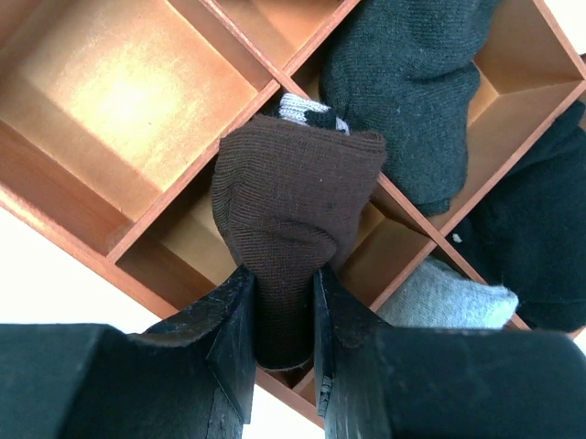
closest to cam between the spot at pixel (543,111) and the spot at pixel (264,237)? The spot at pixel (264,237) is nearer.
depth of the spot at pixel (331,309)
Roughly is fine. Somewhere near 87 mm.
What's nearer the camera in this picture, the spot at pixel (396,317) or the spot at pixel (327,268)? The spot at pixel (327,268), by the look of it.
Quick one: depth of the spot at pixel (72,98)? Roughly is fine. Close to 142 mm.
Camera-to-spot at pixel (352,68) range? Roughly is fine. Maybe 125 mm.
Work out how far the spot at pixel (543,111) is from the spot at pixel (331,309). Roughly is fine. Estimated: 120 mm.
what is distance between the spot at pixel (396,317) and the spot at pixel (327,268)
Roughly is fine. I'd say 43 mm.
